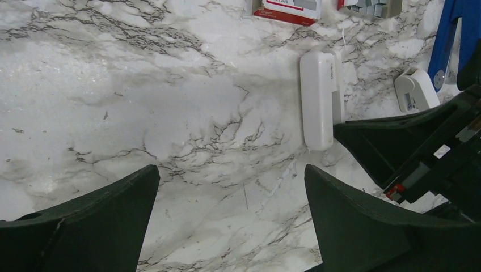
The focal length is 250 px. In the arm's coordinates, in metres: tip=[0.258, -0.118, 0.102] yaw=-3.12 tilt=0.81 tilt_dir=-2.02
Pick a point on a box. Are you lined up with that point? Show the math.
Box: at (296, 11)
Going straight down, the gripper lands at: (191, 144)
Offset right in the image ≈ 0.099 m
Offset up in the image ≈ 0.124 m
Image right, in the arm's axes = (cos(yaw), sin(yaw)) = (cos(-3.12), sin(-3.12)) = (-1.000, -0.022)
Image up, in the arm's axes = (-sin(yaw), cos(yaw)) = (0.022, -1.000)
Move = offset right × image right + offset up × image up = 0.099 × (-1.000, -0.022) + 0.124 × (0.022, -1.000) = (-0.096, -0.126) m
Goal = tip + move = (0.258, -0.118) + (-0.096, -0.126) = (0.162, -0.244) m
Length of the move = √((-0.096)² + (-0.126)²) = 0.158 m
Lined up (within 0.02 m)? 0.158 ≥ 0.02, so no
